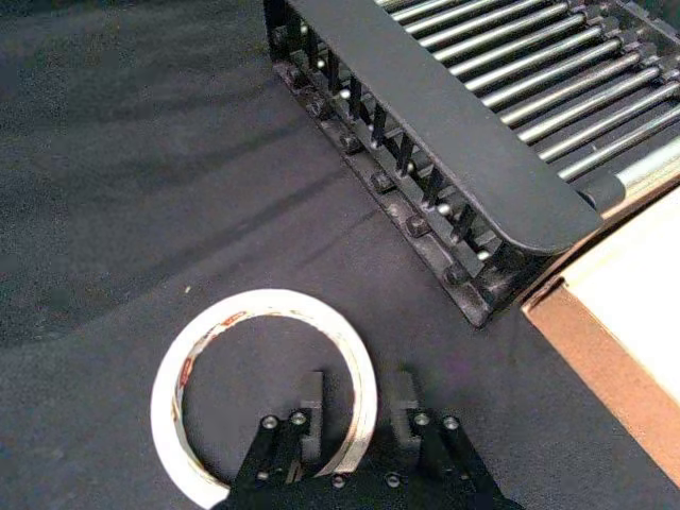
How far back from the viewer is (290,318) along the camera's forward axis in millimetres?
199

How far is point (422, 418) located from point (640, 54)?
11.09 inches

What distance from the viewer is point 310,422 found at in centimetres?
15.6

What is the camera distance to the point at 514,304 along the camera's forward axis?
0.204 metres

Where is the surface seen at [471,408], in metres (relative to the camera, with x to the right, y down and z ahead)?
(0.056, 0.064, 0.181)

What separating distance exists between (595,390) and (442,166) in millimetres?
129

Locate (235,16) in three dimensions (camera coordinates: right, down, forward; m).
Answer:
(-0.081, -0.184, 0.312)

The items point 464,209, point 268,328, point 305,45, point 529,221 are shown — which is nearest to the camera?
point 529,221

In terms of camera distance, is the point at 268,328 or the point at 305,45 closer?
the point at 268,328

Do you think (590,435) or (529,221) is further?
(590,435)

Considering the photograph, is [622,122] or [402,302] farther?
[622,122]

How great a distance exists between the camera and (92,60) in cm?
28.6

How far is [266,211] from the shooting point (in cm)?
22.8

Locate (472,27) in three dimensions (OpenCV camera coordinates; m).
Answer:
(0.089, -0.162, 0.287)

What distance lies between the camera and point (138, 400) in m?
0.180

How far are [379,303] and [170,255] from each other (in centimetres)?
10.9

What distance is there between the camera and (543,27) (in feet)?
0.981

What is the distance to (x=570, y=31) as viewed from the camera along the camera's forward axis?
0.294m

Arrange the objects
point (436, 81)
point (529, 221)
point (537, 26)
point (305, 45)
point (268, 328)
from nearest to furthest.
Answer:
point (529, 221) < point (436, 81) < point (268, 328) < point (305, 45) < point (537, 26)

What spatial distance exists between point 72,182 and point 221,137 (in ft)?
0.286

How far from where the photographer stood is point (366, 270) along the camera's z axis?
0.695 feet

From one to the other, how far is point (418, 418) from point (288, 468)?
0.170ft

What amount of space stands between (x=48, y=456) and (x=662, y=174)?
0.262 meters
